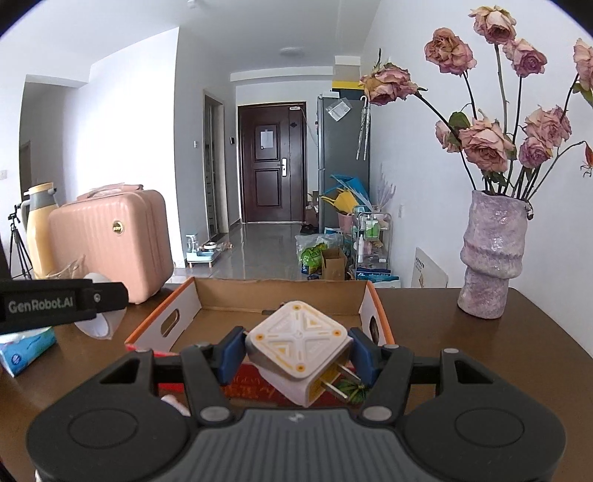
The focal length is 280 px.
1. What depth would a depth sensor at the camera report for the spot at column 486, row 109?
approx. 0.64 m
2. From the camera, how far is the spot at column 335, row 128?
approx. 2.66 m
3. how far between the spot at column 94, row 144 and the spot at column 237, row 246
approx. 2.33 m
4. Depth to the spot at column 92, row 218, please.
approx. 0.44 m
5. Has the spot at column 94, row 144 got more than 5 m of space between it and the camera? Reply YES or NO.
NO
